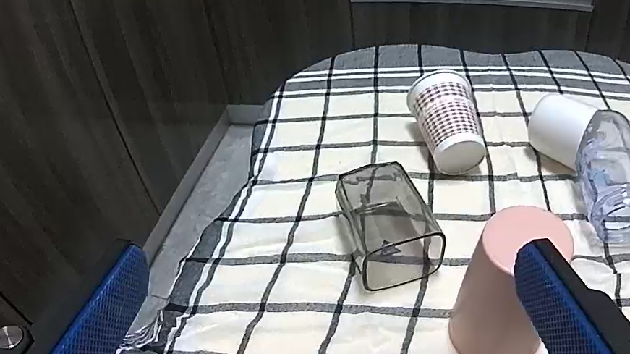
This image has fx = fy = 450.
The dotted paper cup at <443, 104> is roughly 2.4 in across.
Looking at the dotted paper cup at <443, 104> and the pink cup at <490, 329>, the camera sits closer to the pink cup.
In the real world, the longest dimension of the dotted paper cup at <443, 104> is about 4.4 in.
